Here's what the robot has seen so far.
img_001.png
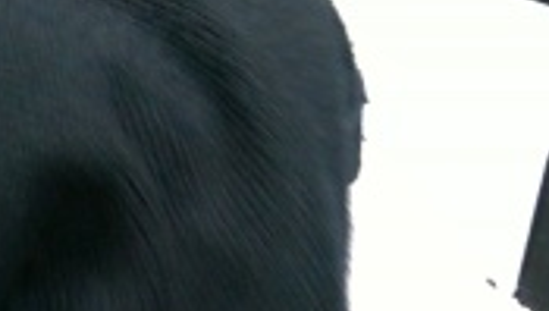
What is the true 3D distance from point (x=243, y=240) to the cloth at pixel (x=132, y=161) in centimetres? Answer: roughly 1.6 cm
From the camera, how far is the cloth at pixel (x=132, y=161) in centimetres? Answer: roughly 8.1 cm
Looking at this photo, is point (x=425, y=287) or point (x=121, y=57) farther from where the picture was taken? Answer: point (x=425, y=287)
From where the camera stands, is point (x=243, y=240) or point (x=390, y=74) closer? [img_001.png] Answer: point (x=243, y=240)
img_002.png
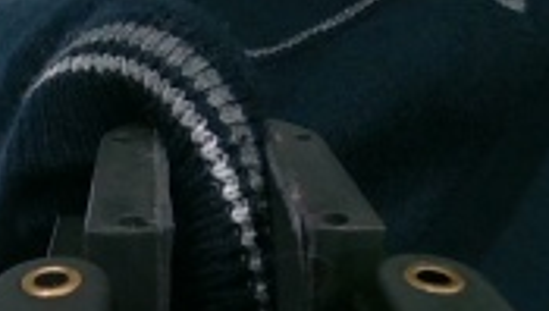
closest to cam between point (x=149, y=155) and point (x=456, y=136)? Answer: point (x=149, y=155)
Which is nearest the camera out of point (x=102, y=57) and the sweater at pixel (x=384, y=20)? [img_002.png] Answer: point (x=102, y=57)
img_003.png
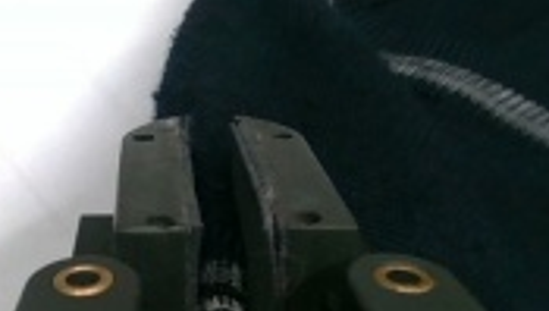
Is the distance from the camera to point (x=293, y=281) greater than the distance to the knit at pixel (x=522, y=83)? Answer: nope
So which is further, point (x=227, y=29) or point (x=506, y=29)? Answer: point (x=506, y=29)
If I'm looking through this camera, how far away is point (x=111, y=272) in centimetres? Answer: roughly 7.8 cm
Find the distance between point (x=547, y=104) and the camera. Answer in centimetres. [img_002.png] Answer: roughly 24.7 cm
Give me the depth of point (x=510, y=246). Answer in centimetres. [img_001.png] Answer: roughly 28.3 cm
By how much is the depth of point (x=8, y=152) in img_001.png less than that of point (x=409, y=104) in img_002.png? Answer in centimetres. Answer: 10.7 cm
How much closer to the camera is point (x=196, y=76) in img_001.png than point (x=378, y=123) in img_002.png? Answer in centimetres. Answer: 8.0 cm
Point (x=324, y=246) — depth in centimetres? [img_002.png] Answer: roughly 8.8 cm
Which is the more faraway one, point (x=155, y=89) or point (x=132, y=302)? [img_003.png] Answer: point (x=155, y=89)
